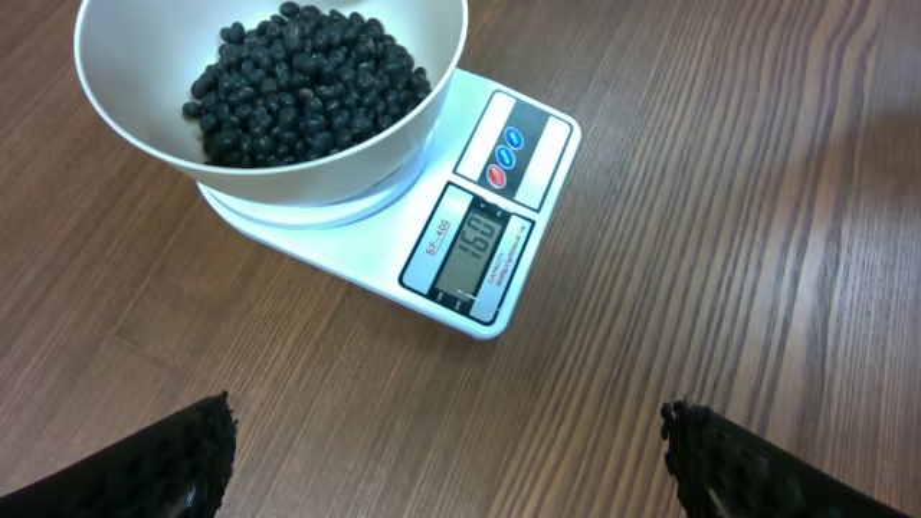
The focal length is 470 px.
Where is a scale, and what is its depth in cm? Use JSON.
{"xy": [433, 238], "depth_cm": 25.7}
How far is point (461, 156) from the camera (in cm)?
27.5
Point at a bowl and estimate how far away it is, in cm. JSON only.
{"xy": [146, 41], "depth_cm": 23.0}
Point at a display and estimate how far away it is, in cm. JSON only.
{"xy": [481, 230], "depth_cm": 26.3}
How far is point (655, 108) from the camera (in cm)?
32.1
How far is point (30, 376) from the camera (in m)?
0.244
